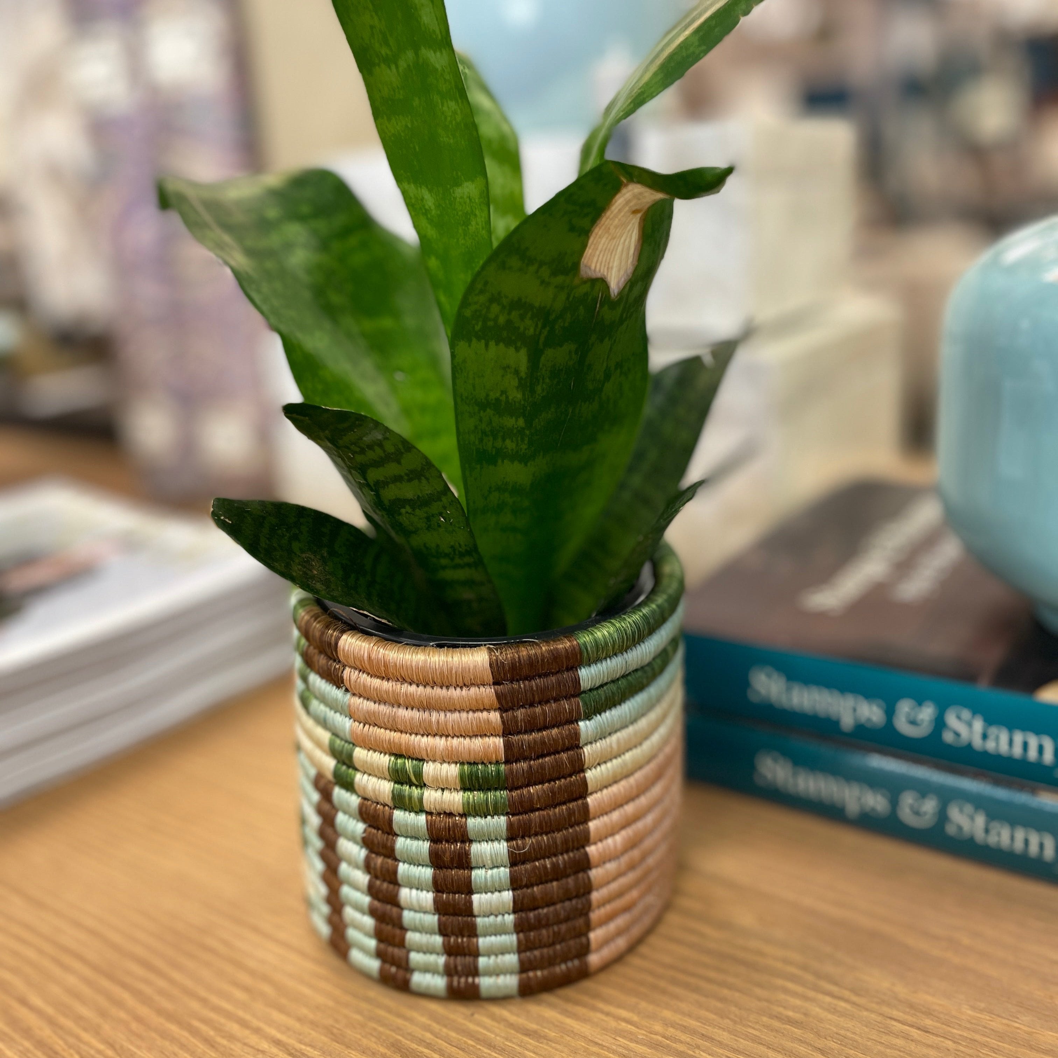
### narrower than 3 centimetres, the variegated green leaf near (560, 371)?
Nope

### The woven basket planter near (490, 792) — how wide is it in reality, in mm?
138 millimetres

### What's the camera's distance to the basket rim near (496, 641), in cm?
45.2 centimetres

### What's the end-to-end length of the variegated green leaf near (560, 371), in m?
0.143 metres

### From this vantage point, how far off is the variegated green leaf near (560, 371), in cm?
43.1 centimetres

